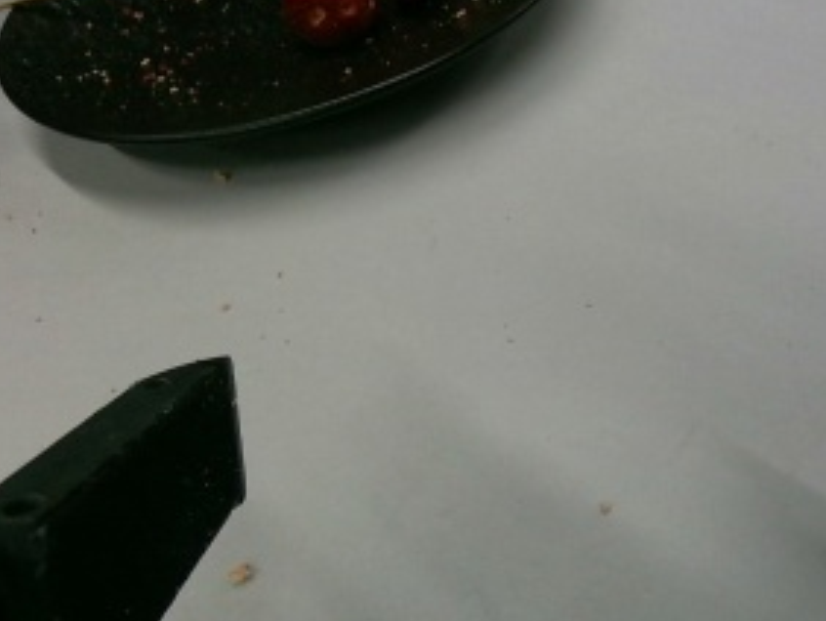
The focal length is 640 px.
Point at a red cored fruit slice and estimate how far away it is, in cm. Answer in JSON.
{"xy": [335, 24], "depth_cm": 20.1}
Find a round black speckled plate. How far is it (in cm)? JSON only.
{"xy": [153, 60], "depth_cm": 21.7}
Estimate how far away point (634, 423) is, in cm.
12.5
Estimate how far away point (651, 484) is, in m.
0.117
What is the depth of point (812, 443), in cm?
11.7
